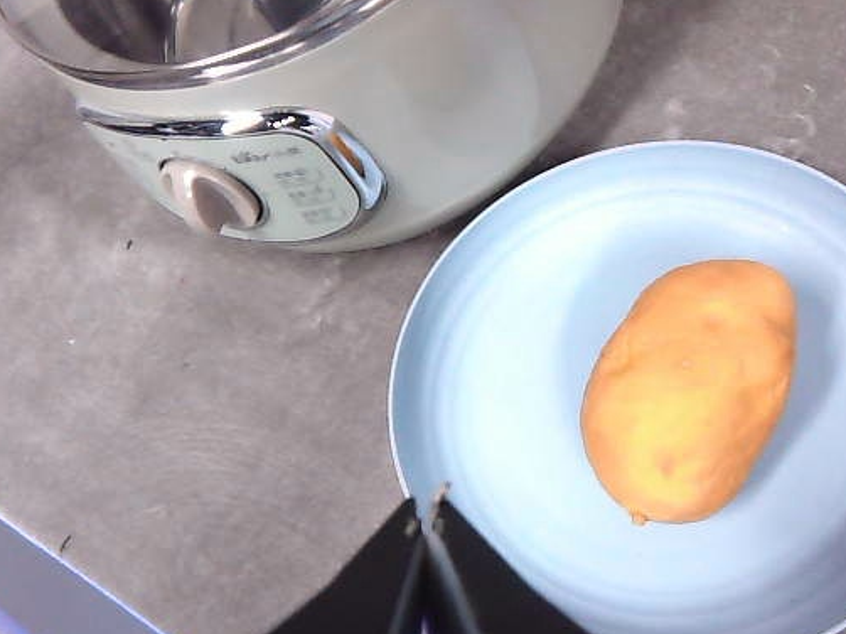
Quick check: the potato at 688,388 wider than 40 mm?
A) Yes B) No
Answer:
A) Yes
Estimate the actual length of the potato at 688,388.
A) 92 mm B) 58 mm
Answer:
A) 92 mm
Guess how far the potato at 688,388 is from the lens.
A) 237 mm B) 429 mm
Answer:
A) 237 mm
